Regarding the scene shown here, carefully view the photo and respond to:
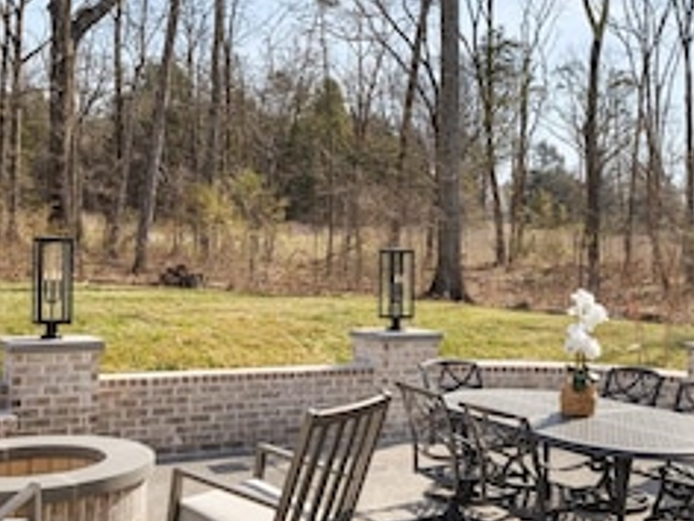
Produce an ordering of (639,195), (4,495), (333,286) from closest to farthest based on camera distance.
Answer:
(4,495) → (333,286) → (639,195)

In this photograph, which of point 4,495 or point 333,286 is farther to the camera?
point 333,286

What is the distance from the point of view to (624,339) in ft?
35.2

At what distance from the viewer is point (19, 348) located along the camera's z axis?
588cm

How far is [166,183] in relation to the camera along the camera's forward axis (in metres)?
22.4

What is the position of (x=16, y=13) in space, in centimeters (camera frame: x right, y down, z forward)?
(-714, -537, 1982)

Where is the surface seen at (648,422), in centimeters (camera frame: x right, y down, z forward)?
(160, 85, 440)

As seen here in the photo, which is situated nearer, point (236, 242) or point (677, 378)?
point (677, 378)

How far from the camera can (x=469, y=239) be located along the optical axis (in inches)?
943

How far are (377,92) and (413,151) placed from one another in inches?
87.5

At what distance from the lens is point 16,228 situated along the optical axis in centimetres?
1531

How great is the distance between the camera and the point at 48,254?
5.74 meters

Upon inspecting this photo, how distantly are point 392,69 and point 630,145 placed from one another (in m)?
6.31

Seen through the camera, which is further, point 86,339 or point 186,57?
point 186,57

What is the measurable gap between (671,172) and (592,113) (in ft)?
16.9

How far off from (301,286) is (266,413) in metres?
7.85

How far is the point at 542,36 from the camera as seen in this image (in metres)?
22.0

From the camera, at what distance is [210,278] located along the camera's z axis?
14401 millimetres

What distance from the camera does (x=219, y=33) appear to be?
703 inches

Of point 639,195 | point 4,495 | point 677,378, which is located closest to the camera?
point 4,495

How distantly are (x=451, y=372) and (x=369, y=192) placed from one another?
1444 centimetres

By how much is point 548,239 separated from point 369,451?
55.2ft

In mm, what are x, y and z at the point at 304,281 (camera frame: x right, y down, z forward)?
(-695, 383, 15424)
